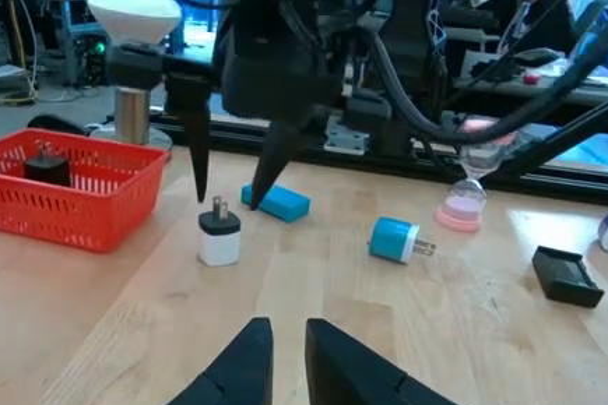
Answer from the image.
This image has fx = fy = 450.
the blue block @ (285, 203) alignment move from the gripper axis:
Right by 2.8 cm, down by 4.4 cm.
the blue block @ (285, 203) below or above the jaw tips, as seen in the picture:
Above.
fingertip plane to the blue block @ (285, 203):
32.0 cm.
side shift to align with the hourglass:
Right by 19.7 cm.
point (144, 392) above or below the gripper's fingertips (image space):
Below.
